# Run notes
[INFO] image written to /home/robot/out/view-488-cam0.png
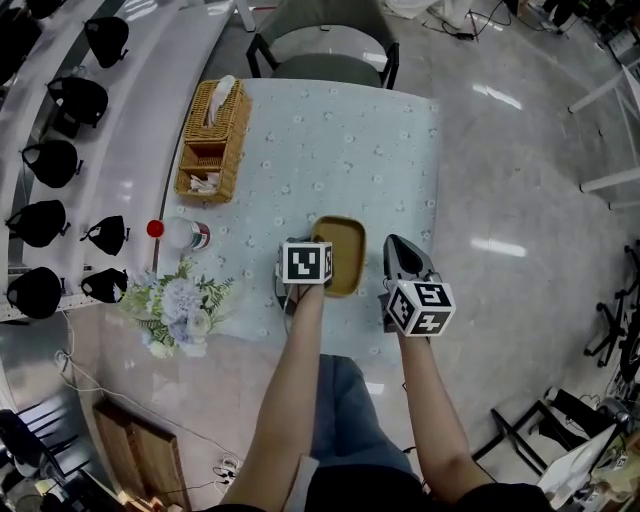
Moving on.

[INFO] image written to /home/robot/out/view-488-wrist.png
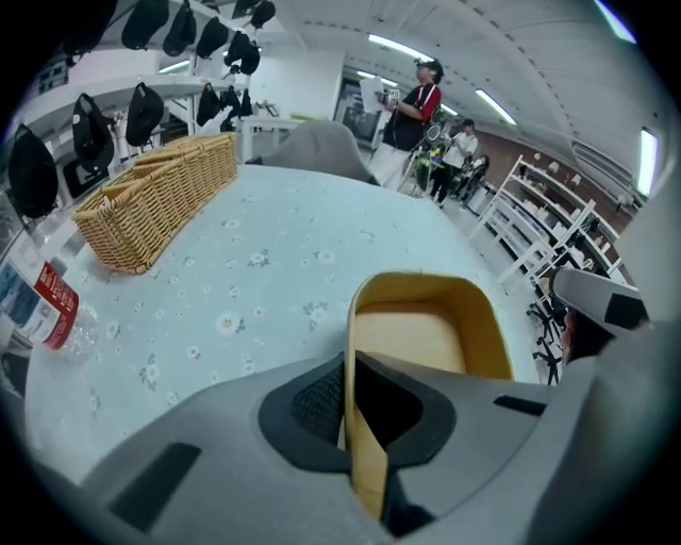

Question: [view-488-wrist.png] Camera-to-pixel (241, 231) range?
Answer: around 0.191 meters

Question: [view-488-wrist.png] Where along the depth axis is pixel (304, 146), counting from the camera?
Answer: around 0.615 meters

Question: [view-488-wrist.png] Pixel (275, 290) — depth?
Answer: around 0.153 meters

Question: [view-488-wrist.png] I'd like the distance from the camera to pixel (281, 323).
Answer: around 0.135 meters

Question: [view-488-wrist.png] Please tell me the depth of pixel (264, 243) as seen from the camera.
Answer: around 0.188 meters

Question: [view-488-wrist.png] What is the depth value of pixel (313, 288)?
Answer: around 0.165 meters

